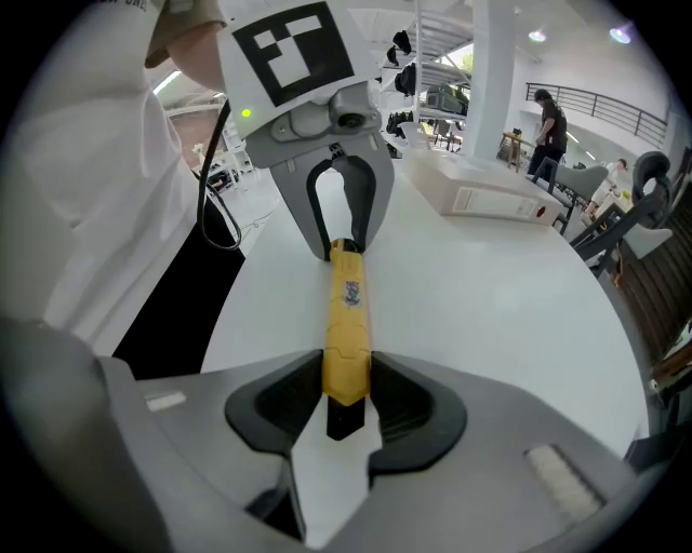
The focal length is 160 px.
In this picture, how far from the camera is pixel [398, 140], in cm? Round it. 150
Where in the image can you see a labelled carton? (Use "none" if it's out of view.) [486, 184]
